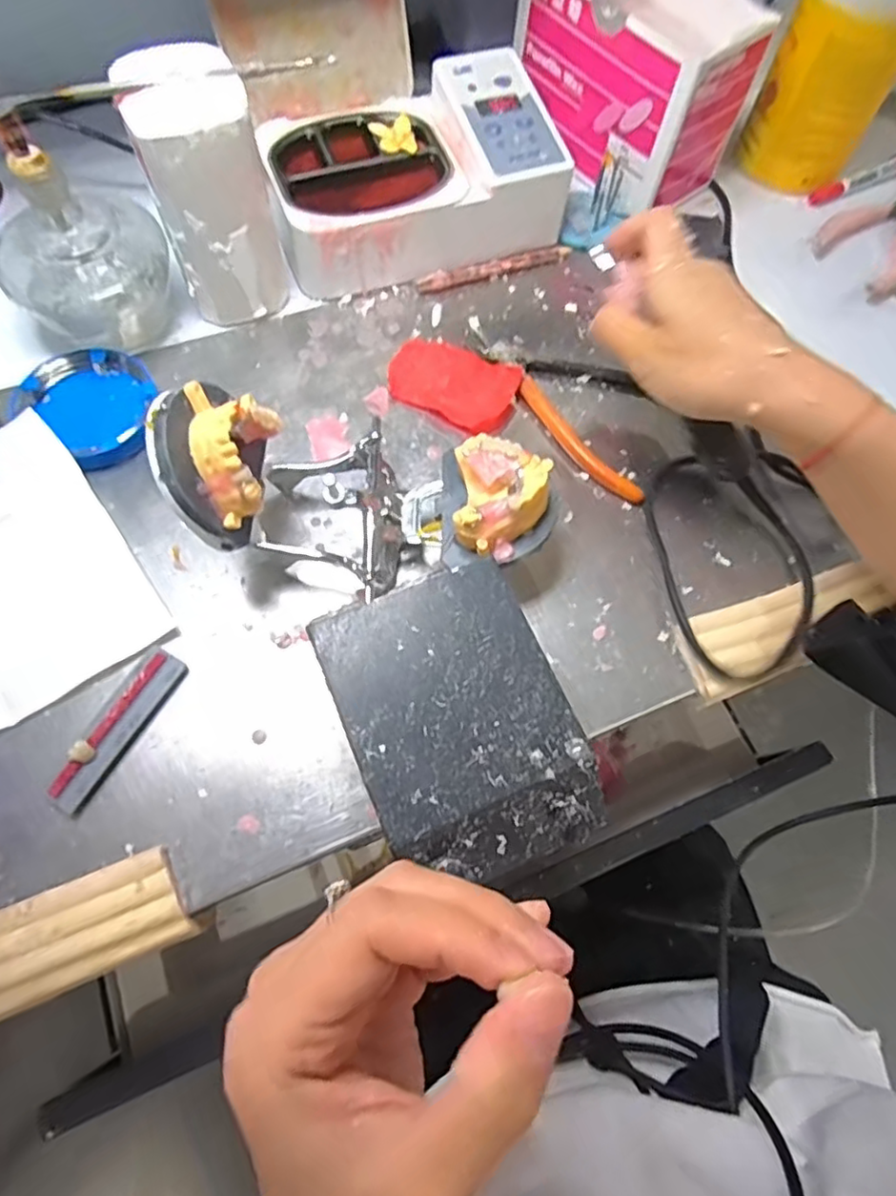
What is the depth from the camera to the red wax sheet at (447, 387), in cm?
40.1
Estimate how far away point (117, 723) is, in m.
0.30
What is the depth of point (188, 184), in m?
0.34
